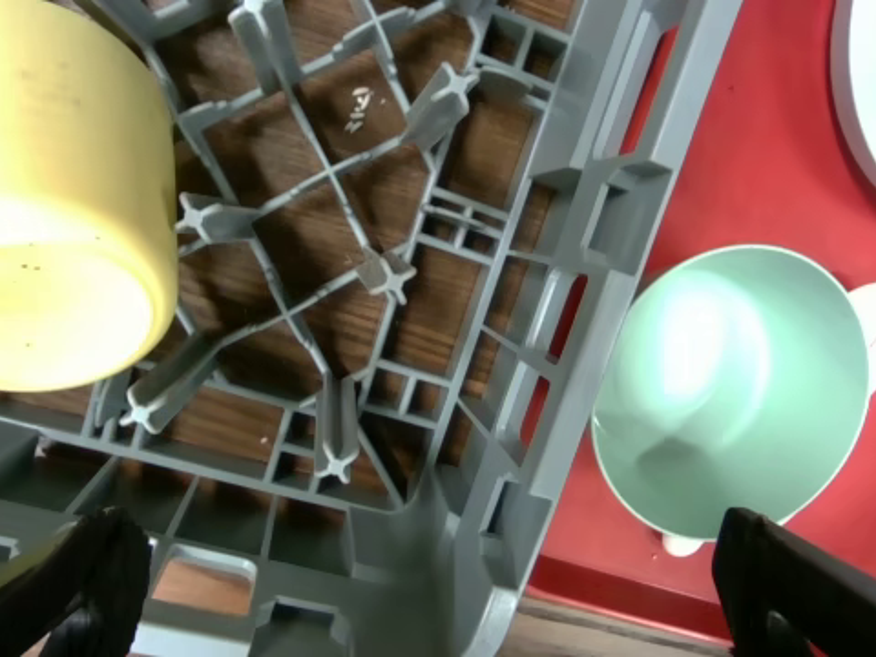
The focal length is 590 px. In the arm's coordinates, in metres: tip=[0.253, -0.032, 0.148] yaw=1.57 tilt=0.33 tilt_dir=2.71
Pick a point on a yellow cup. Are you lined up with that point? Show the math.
Yellow cup: pixel (19, 192)
Where the gripper would land: (375, 357)
Error right in the picture ≈ -0.075 m
Error up in the picture ≈ 0.056 m
Picture right, in the arm's axes = (cos(yaw), sin(yaw)) = (cos(1.57), sin(1.57)) = (0.001, 1.000)
Picture up, in the arm's axes = (-sin(yaw), cos(yaw)) = (-1.000, 0.001)
Move = error right × picture right + error up × picture up = -0.075 × (0.001, 1.000) + 0.056 × (-1.000, 0.001) = (-0.056, -0.075) m
New position = tip + move = (0.253, -0.032) + (-0.056, -0.075) = (0.197, -0.107) m
Length of the move = √((-0.056)² + (-0.075)²) = 0.094 m
Lined up (within 0.02 m)? 0.094 ≥ 0.02, so no
